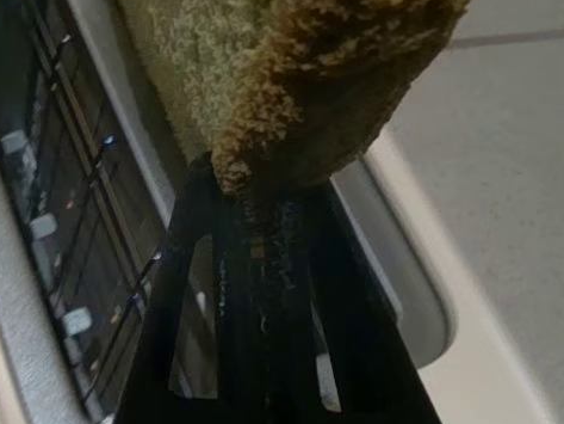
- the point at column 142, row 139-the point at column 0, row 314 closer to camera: the point at column 0, row 314
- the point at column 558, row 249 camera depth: 0.43 meters
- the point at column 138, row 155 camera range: 0.17 meters
